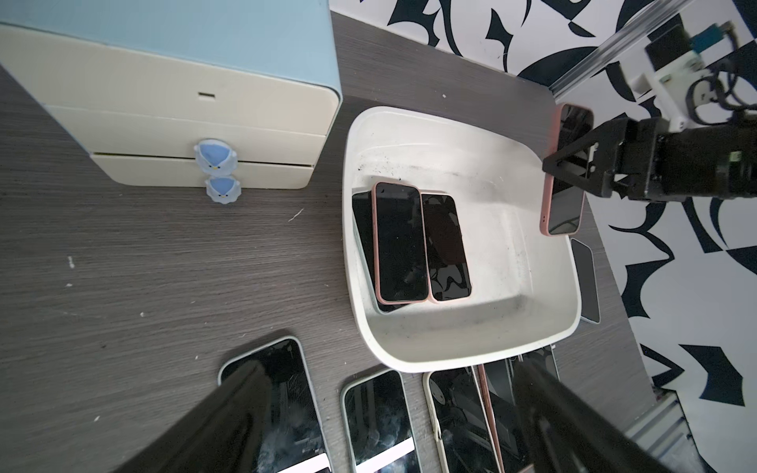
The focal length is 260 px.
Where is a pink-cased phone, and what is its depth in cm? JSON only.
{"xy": [390, 302], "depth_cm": 31.6}
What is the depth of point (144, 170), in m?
0.232
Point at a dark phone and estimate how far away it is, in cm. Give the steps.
Location: (445, 252)
Edge pixels: (438, 194), (452, 299)
Size in pixels = sqrt((452 - 438)**2 + (299 - 194)**2) = 106 px
Physical size ~ 14.5 cm
Depth = focal length * physical size / size in pixels = 260 * 14.5 / 106 = 35.6 cm
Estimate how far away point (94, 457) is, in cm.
19.9
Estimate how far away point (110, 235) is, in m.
0.236
